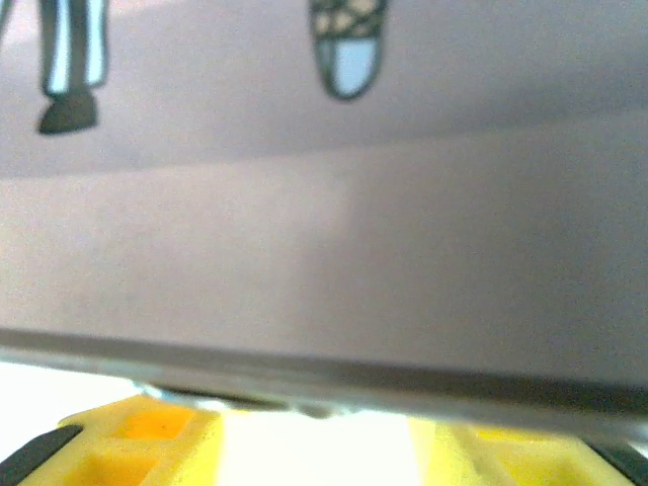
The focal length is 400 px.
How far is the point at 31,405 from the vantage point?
143 mm
